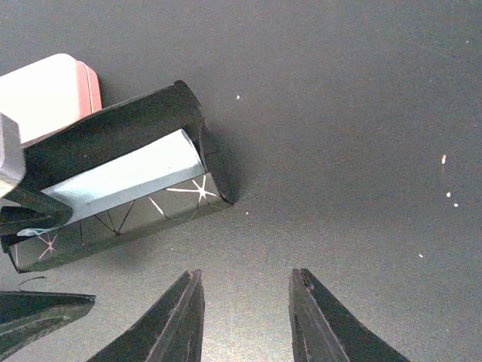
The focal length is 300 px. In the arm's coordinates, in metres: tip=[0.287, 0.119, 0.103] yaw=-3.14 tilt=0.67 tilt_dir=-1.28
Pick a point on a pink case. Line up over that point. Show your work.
Pink case: pixel (46, 96)
Going straight down, the gripper lands at: (278, 261)
Error right in the picture ≈ -0.167 m
Error up in the picture ≈ 0.118 m
Picture right, in the arm's axes = (cos(yaw), sin(yaw)) = (cos(-3.14), sin(-3.14)) = (-1.000, -0.002)
Picture up, in the arm's axes = (-sin(yaw), cos(yaw)) = (0.002, -1.000)
Move = error right × picture right + error up × picture up = -0.167 × (-1.000, -0.002) + 0.118 × (0.002, -1.000) = (0.167, -0.118) m
New position = tip + move = (0.287, 0.119) + (0.167, -0.118) = (0.454, 0.001) m
Distance to move = √(0.167² + (-0.118)²) = 0.204 m
Lined up already (within 0.02 m)? 0.204 ≥ 0.02, so no
